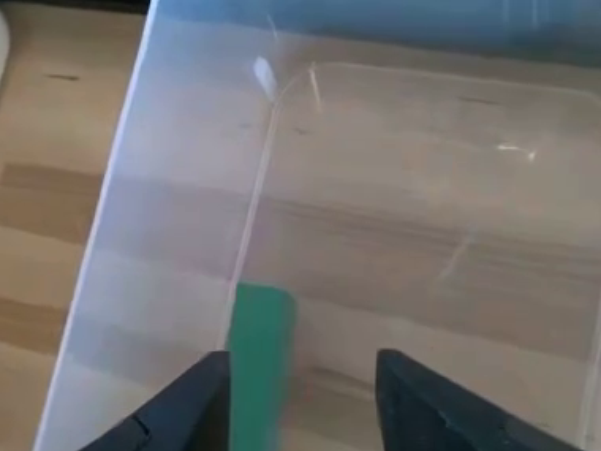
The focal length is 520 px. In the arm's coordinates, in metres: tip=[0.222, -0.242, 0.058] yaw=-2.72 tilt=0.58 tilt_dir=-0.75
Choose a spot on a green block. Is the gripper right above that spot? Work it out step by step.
Green block: at (261, 326)
Where the gripper would land: (341, 371)
Error right in the picture: about -0.022 m
Error up in the picture: about 0.013 m
Picture right, in the arm's axes = (cos(yaw), sin(yaw)) = (cos(-2.72), sin(-2.72)) = (-0.912, -0.409)
Picture up, in the arm's axes = (-sin(yaw), cos(yaw)) = (0.409, -0.912)
Move = error right * picture right + error up * picture up = -0.022 * (-0.912, -0.409) + 0.013 * (0.409, -0.912) = (0.025, -0.003) m
Goal = tip + move = (0.222, -0.242) + (0.025, -0.003) = (0.247, -0.245) m
Length of the move = sqrt(0.025^2 + (-0.003)^2) = 0.025 m
Lined up (within 0.02 m)? 0.025 >= 0.02, so no
